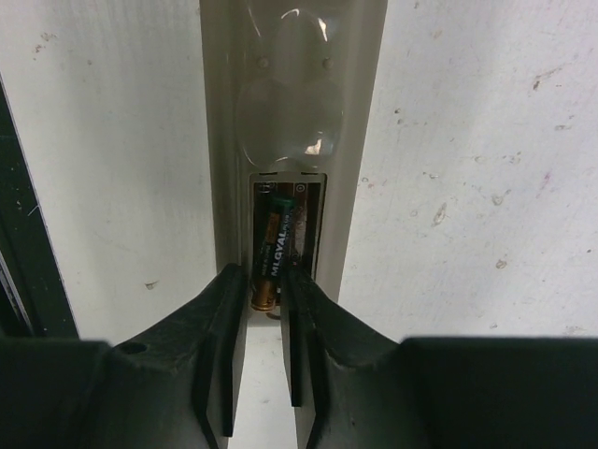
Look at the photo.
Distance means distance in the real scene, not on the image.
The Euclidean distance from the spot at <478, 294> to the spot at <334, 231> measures 0.097 m.
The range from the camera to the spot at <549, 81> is 0.140 m.
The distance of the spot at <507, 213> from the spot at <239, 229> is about 0.111 m.
